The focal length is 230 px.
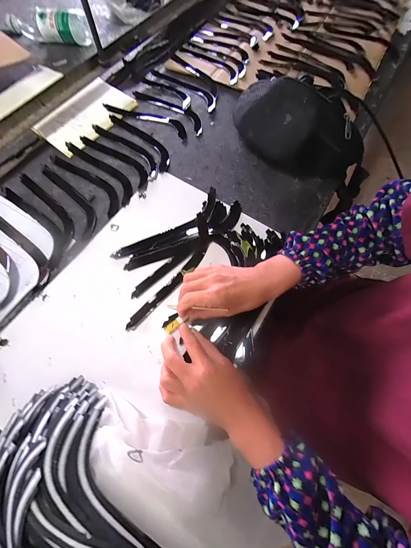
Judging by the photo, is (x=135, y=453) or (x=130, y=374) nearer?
(x=135, y=453)

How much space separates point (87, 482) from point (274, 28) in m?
1.069

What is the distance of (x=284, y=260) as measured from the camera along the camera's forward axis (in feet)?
1.082

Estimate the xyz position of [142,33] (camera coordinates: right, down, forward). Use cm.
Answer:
(-16.2, -62.5, 59.7)

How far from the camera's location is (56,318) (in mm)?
366

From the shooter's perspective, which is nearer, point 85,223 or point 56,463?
point 56,463

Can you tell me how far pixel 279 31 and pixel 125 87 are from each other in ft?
1.551

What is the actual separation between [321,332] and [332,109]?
39.7 centimetres

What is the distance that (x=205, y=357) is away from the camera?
0.302 meters

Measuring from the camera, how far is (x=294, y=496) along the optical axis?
246 millimetres

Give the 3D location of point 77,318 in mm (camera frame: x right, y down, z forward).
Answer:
(-197, 69, 368)

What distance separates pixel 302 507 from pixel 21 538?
11.04 inches

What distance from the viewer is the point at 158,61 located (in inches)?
24.20

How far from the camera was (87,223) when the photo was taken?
431 mm

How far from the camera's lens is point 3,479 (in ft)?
0.889

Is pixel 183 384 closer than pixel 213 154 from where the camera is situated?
Yes

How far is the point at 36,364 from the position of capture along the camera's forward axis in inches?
13.42

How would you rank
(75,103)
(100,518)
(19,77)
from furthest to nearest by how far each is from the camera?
(19,77)
(75,103)
(100,518)

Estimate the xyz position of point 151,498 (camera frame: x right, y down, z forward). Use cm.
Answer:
(-5.5, 23.4, 25.1)

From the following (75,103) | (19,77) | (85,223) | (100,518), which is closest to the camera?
(100,518)

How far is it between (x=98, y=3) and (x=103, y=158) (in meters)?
0.740

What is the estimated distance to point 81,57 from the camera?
650 millimetres

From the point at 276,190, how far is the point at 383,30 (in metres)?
0.638
